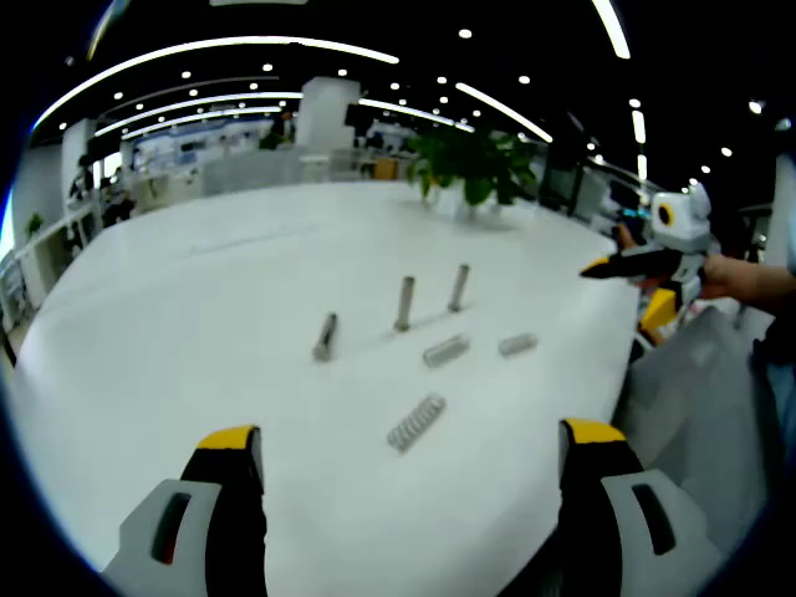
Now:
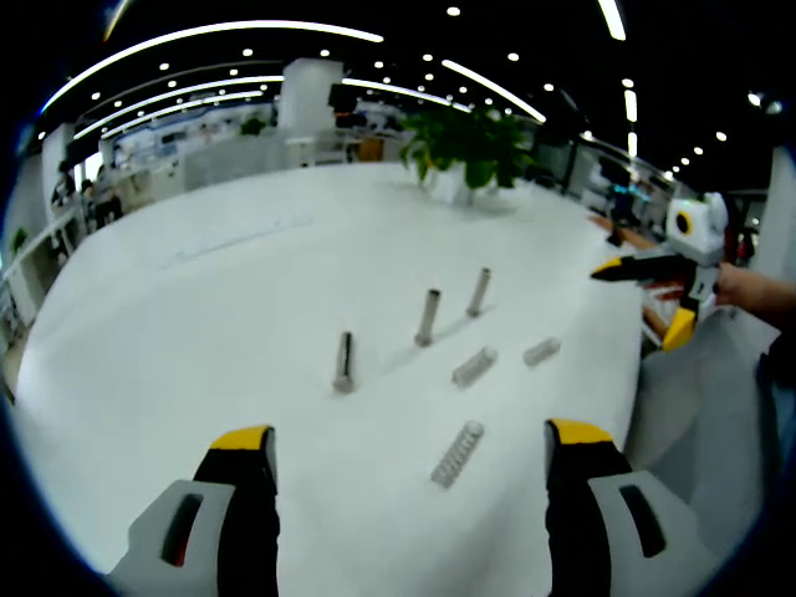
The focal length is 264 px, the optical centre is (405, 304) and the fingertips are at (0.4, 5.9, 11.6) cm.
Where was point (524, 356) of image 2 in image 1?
[498, 346]
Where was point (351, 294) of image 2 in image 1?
[342, 287]
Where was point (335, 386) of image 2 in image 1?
[314, 354]
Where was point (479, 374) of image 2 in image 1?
[450, 358]
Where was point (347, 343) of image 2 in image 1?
[331, 322]
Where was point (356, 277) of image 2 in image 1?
[349, 274]
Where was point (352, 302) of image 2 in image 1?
[342, 293]
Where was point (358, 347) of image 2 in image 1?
[341, 328]
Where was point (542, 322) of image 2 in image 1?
[524, 320]
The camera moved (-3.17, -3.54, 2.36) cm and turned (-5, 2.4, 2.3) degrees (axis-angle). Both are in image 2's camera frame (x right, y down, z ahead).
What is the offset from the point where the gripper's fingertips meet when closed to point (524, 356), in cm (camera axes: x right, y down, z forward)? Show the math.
Same point in image 1: (498, 346)
Lens distortion: too large to triangulate
Estimated depth ≈ 24.6 cm
Right of the camera ≈ 12.1 cm
Down from the camera ≈ 5.2 cm
Offset = (right, down, depth) - fingertips = (12.1, 5.2, 24.6) - (0.4, 5.9, 11.6) = (11.7, -0.7, 13.0) cm
If I closed now, would that point be between the fingertips? no
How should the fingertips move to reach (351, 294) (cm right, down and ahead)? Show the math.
Same point in image 1: (342, 287)
Lens distortion: small
With the camera's turn undone = (342, 287) rotated by (5, -2.4, -2.3) degrees = (328, 266)
Shift in y = 266 - 294 = -28 px
Pixels from centre = 266 - 304 = -38 px
Depth = (focal length * move down - pixels from centre * move ahead) / shift = (264 * (-3.54) - (-38) * 2.36) / (-28) = (-934.56 - (-89.68)) / (-28) = -844.88 / (-28) = 30.2 cm
Right of the camera ≈ -6.2 cm
Down from the camera ≈ -1.3 cm
Offset = (right, down, depth) - fingertips = (-6.2, -1.3, 30.2) - (0.4, 5.9, 11.6) = (-6.6, -7.2, 18.6) cm
If I closed now, would that point be between the fingertips? no
